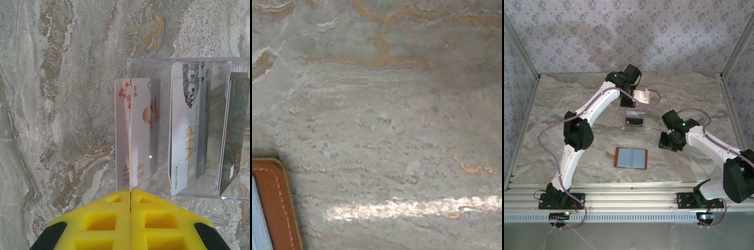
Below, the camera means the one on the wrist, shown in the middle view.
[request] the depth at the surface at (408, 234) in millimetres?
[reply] 165
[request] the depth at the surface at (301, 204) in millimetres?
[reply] 178
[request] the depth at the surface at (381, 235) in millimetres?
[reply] 169
